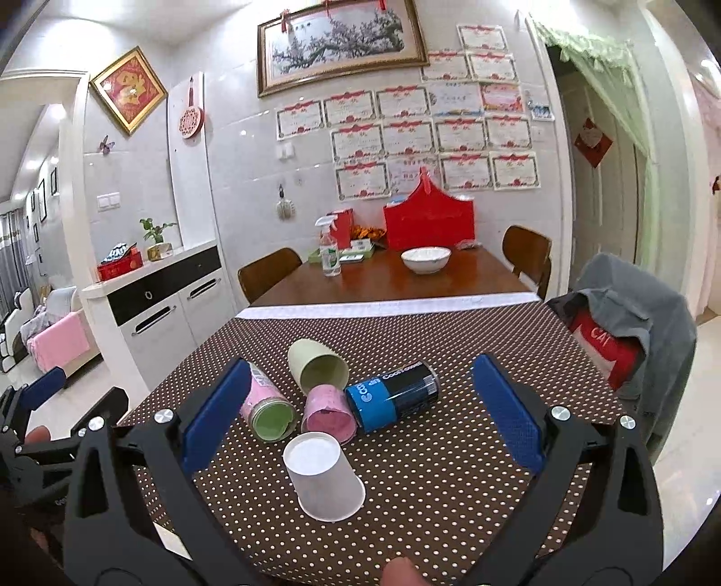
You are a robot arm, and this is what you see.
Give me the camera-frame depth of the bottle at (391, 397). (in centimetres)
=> Roughly 31.7 centimetres.
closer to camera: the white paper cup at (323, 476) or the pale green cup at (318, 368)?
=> The white paper cup.
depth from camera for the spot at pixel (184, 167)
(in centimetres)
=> Roughly 147.3 centimetres.
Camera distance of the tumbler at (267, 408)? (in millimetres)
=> Roughly 313 millimetres.
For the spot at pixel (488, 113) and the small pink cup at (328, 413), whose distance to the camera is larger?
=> The spot at pixel (488, 113).
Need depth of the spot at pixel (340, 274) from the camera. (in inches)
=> Roughly 40.7 inches.
